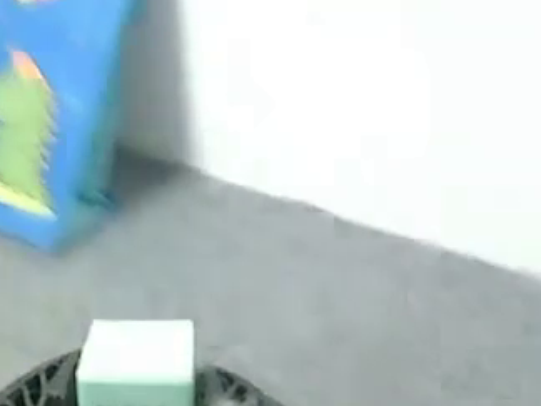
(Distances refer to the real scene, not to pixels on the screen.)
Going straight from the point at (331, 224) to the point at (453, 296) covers 109mm.
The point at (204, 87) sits 588mm from the camera.
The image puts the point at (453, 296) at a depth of 499mm.
